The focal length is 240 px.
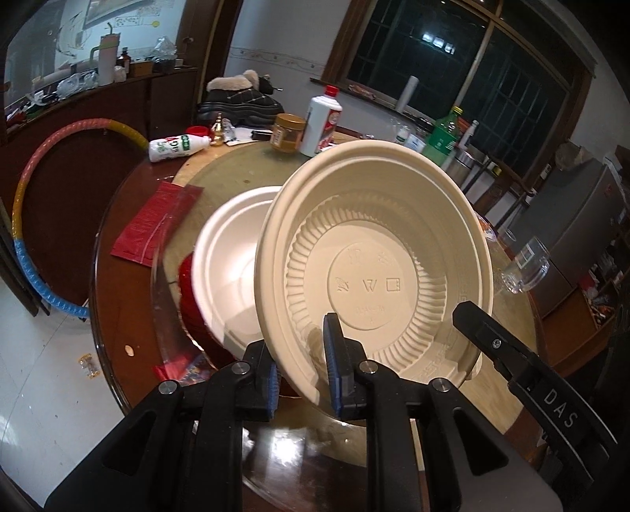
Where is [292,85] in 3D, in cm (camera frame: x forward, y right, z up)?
(146.4, -7.9, 127.2)

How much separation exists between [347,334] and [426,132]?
72.6 cm

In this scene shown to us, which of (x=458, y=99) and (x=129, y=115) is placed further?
(x=458, y=99)

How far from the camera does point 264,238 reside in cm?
9.1

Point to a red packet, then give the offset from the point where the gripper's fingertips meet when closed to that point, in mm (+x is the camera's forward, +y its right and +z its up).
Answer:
[152, 224], offset (174, -221, 83)

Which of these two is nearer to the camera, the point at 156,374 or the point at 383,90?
the point at 156,374

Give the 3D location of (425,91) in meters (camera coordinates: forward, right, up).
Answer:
(1.304, 0.891, 1.218)

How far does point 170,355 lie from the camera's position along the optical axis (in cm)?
21.4

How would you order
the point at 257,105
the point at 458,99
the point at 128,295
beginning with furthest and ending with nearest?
the point at 458,99
the point at 257,105
the point at 128,295

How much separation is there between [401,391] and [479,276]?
11.4 cm

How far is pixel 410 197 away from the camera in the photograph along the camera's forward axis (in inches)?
5.66

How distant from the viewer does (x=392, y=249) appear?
0.504ft

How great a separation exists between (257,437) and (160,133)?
153.3 cm

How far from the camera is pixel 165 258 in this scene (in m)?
0.288

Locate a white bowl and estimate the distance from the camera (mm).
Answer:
(228,268), 192 mm

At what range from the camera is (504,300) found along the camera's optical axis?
48.1 cm

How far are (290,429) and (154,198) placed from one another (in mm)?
385

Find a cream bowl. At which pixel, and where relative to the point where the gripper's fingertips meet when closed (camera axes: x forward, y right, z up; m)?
(374, 276), offset (0.017, 0.044, 0.023)

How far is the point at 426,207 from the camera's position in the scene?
0.145m

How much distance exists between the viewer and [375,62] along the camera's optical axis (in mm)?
1296
